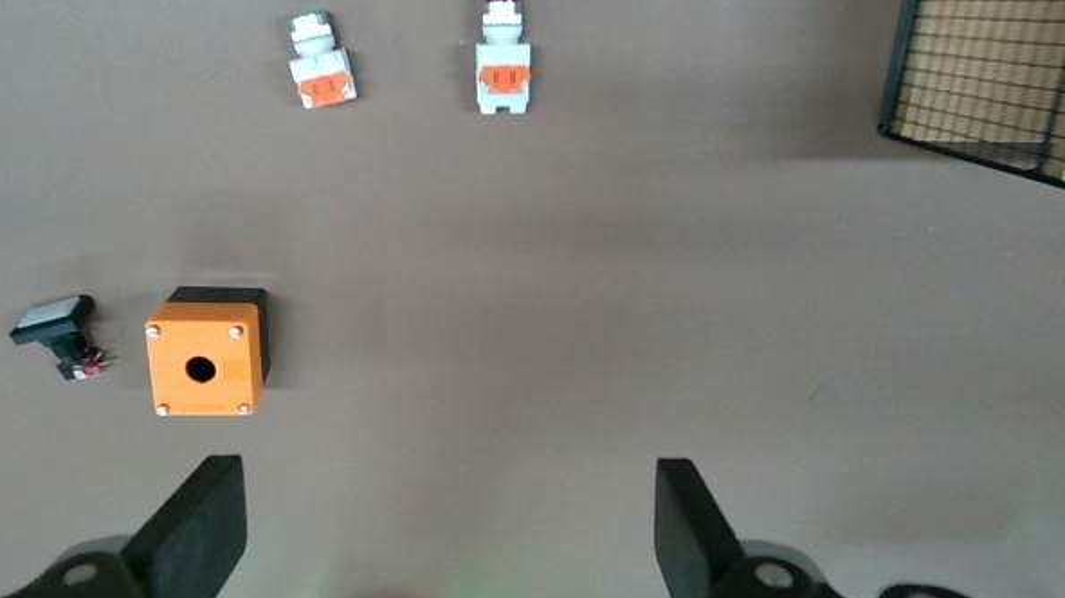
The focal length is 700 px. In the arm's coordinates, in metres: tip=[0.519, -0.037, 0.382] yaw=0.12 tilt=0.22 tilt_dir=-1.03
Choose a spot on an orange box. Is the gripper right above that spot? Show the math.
Orange box: pixel (206, 335)
Spot straight below the gripper: (433, 173)
Error right in the image ≈ -0.167 m
Error up in the image ≈ -0.099 m
Image right, in the arm's axes = (cos(yaw), sin(yaw)) = (cos(0.12), sin(0.12)) = (0.993, 0.120)
Image up, in the arm's axes = (-sin(yaw), cos(yaw)) = (-0.120, 0.993)
Move = error right × image right + error up × image up = -0.167 × (0.993, 0.120) + (-0.099) × (-0.120, 0.993) = (-0.154, -0.118) m
Target = tip + move = (0.519, -0.037) + (-0.154, -0.118) = (0.365, -0.155) m
Distance to move = √((-0.154)² + (-0.118)²) = 0.194 m
Lined up (within 0.02 m)? 0.194 ≥ 0.02, so no
